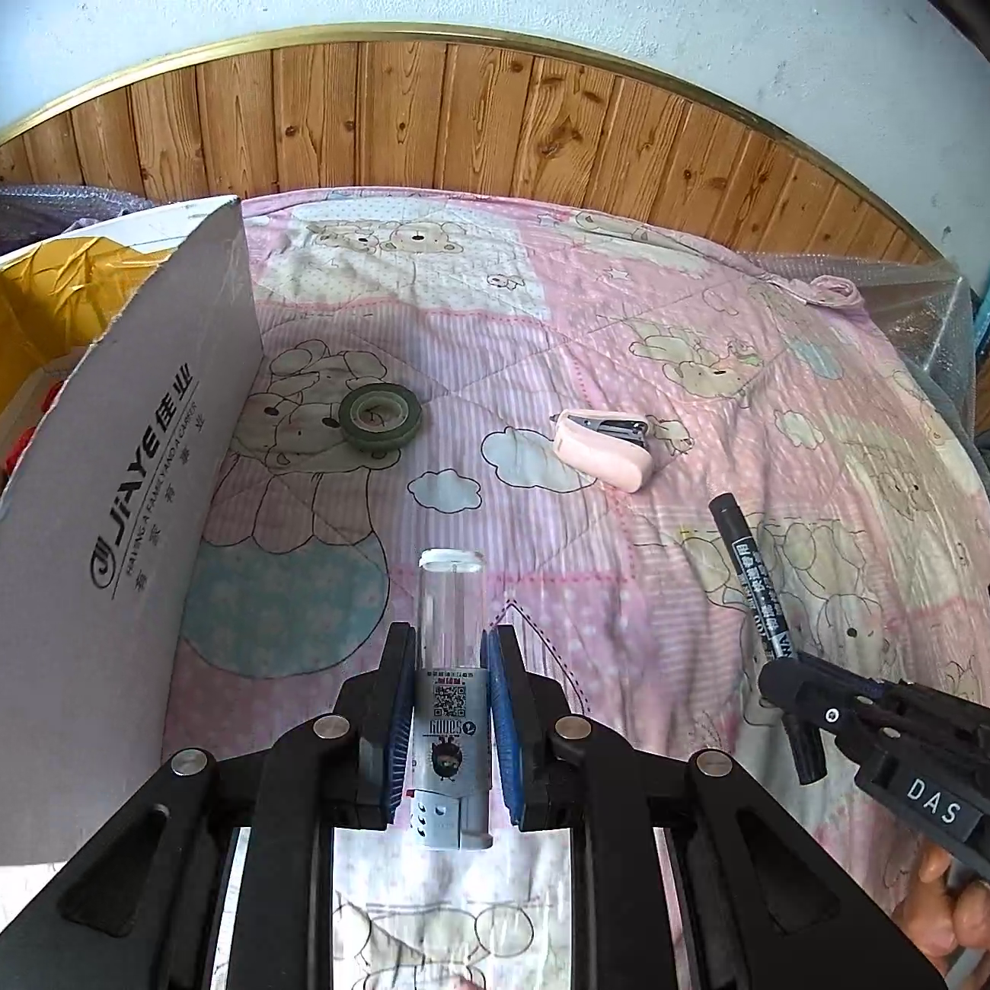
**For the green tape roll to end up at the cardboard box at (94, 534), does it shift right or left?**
left

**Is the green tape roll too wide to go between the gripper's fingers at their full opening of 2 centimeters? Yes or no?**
yes

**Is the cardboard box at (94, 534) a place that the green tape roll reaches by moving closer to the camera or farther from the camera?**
closer

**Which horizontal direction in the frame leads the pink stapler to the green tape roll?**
left

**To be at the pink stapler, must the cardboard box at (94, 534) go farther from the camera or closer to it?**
farther

